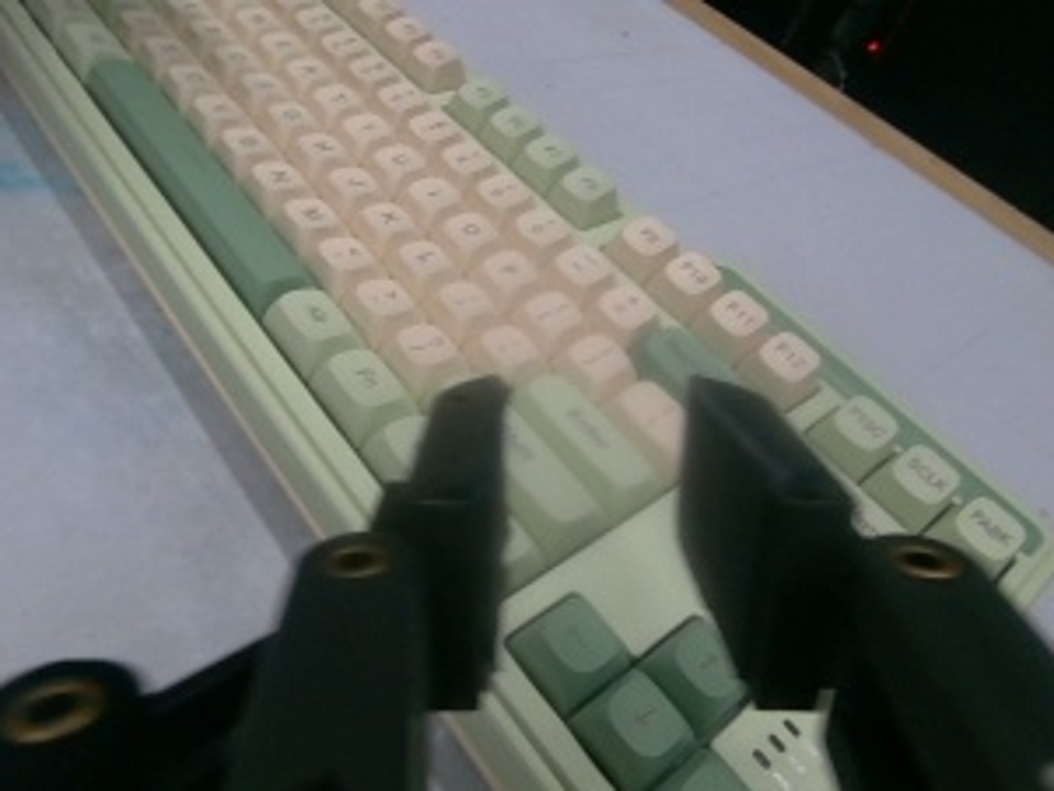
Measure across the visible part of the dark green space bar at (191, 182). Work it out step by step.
True size ≈ 1.8 cm
Endpoints: (168, 200), (219, 163)
Apparent size = √((219 − 168)² + (200 − 163)²) = 63 px
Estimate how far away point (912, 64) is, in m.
1.70
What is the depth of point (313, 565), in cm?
7.1
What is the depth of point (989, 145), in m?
1.56
